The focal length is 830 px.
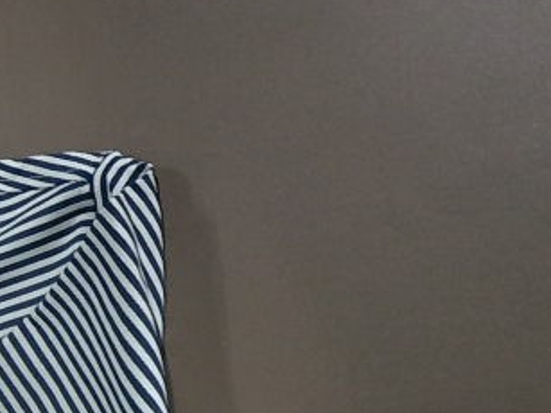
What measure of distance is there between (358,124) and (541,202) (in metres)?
0.077

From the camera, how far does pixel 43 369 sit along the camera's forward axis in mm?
359

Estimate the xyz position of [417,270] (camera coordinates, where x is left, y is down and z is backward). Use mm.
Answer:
(-54, 25, -321)

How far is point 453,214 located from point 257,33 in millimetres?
116

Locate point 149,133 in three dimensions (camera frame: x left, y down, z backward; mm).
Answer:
(56, -32, -369)

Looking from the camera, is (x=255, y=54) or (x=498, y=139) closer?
(x=498, y=139)

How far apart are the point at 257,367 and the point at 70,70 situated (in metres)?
0.165

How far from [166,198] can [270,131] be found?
54 millimetres

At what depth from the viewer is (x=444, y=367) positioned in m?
0.311

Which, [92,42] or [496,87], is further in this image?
[92,42]

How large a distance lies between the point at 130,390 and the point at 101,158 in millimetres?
102

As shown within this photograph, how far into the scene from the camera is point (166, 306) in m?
0.351

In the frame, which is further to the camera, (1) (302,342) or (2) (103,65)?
(2) (103,65)

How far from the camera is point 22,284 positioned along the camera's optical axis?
14.50 inches

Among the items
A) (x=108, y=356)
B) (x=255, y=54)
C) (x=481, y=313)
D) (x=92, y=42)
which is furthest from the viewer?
(x=92, y=42)

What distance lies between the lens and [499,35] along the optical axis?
330mm

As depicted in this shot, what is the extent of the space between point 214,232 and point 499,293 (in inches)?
4.65

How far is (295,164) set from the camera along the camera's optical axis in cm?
34.5

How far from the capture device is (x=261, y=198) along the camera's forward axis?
347mm

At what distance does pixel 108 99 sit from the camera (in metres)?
0.378

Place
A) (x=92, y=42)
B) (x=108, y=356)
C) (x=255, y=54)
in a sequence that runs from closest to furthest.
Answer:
(x=108, y=356), (x=255, y=54), (x=92, y=42)

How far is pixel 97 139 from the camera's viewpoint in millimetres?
376

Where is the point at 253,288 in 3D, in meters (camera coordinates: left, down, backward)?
(0.009, 0.034, -0.340)
